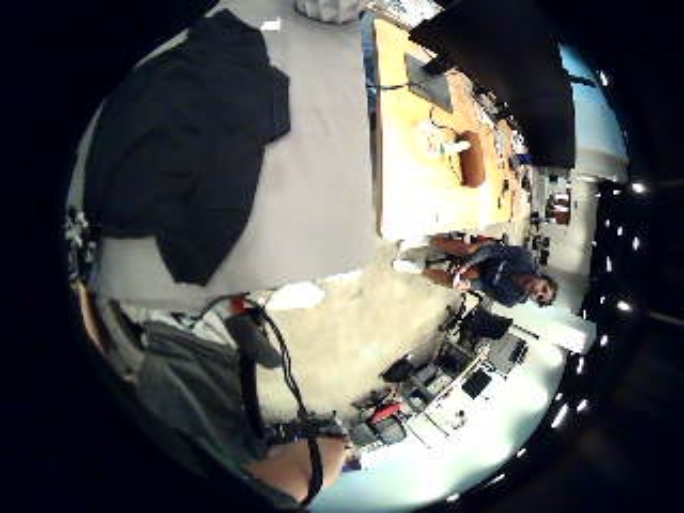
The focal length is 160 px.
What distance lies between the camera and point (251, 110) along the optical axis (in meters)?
0.187

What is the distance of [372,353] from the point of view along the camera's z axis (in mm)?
1538

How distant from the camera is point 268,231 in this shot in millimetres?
244

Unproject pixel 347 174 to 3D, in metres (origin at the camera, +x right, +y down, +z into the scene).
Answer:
(0.004, -0.108, 0.290)

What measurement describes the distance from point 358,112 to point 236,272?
0.361 metres

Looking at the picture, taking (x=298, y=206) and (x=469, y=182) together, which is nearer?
(x=298, y=206)

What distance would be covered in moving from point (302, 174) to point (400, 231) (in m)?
0.280

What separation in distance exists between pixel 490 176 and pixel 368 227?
0.821m

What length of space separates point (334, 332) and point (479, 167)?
1448 millimetres

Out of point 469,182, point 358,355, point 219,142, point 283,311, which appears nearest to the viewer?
point 219,142

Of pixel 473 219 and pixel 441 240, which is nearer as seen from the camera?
pixel 473 219

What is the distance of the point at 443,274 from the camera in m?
1.229

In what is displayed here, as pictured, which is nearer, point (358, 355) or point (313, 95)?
point (313, 95)

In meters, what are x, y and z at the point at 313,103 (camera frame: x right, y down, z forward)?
(-0.056, -0.225, 0.235)

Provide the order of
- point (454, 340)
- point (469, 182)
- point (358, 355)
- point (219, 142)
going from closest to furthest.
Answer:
point (219, 142), point (469, 182), point (358, 355), point (454, 340)

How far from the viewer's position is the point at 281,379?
119.3cm

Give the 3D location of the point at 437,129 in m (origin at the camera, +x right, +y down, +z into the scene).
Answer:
(0.285, -0.326, 0.416)

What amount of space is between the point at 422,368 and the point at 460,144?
3.123 m

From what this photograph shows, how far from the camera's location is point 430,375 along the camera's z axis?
76.04 inches

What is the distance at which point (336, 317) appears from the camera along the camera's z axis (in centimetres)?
123.8

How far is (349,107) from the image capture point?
26.5cm

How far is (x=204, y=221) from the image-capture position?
18.8cm

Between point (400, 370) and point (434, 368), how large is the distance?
1.015 meters
